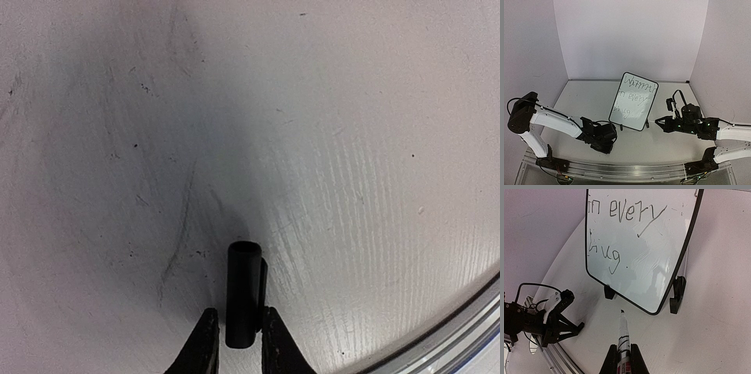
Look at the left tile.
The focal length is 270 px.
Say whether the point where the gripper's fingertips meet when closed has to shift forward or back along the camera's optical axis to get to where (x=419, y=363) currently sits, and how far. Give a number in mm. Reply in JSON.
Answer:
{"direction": "forward", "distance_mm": 22}

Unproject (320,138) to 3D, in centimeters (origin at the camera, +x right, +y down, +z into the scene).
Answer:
(2.6, -1.5, 8.7)

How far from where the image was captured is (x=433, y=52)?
86 mm

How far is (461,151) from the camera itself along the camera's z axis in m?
0.098

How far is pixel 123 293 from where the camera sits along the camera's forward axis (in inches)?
3.46

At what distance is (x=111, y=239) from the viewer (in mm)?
83

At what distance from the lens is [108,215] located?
82 mm

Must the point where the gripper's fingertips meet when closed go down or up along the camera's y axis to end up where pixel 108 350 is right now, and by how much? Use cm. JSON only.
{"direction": "down", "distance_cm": 2.4}

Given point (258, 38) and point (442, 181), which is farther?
point (442, 181)

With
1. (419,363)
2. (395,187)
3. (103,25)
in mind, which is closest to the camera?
(103,25)

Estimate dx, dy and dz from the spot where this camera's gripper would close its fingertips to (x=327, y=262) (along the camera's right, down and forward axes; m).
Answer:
(0.033, -0.021, 0.003)

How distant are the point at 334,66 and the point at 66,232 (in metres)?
0.112

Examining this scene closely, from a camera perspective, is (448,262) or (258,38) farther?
(448,262)

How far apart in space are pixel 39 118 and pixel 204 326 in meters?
0.090

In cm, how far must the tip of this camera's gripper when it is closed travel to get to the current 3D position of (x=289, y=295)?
2.0

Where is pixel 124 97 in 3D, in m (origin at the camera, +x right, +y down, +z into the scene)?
(-0.037, -0.027, 0.075)

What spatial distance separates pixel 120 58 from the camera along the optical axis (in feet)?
0.238

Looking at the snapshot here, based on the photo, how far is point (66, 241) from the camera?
81mm

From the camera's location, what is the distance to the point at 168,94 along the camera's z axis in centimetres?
7.7

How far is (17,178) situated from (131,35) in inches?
2.59

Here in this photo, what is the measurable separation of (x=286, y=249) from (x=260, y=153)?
0.118 ft

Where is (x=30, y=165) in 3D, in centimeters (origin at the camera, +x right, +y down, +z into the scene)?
(-7.6, -0.6, 7.4)

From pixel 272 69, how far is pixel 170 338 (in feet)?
0.360

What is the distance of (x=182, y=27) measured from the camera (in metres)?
0.073

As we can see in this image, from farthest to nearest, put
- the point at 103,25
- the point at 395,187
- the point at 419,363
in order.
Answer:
the point at 419,363 > the point at 395,187 > the point at 103,25

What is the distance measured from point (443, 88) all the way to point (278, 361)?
12.4cm

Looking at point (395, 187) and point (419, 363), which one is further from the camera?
point (419, 363)
